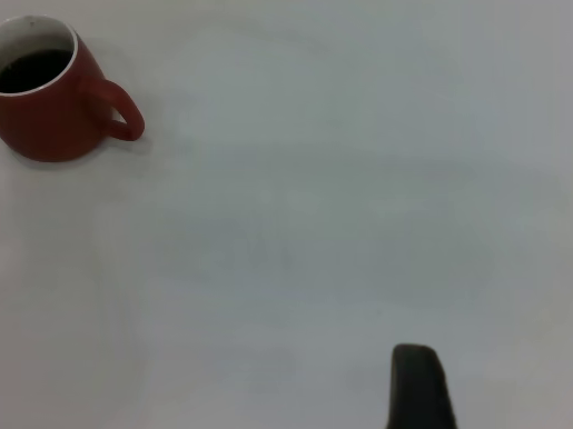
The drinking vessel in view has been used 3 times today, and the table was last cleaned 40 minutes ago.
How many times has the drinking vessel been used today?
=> It has been used 3 times today.
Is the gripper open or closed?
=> can't tell, only one finger shows
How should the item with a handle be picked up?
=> by its handle, keeping it upright
What's the depth to the red cup at pixel (43, 101)? Answer in centimeters. Roughly is fine.
=> 50
Please report the distance between the lens and the surface at (36, 242). Answer in centimeters. Roughly is fine.
=> 53
i need the depth for the surface at (9, 165)
Answer in centimeters. Roughly is fine.
=> 56
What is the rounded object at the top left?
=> a cup
